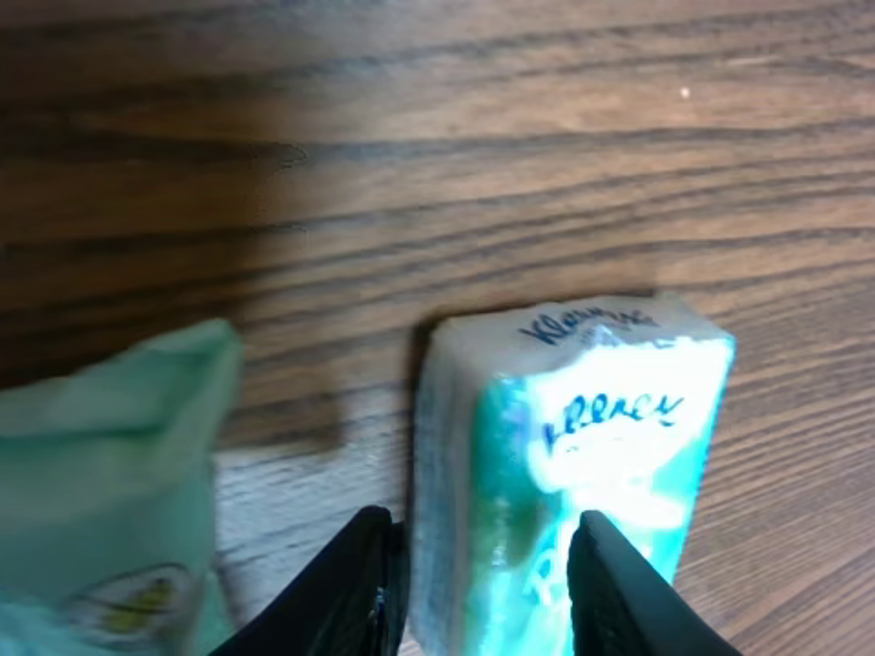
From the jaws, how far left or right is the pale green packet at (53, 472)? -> 3.7cm to the left
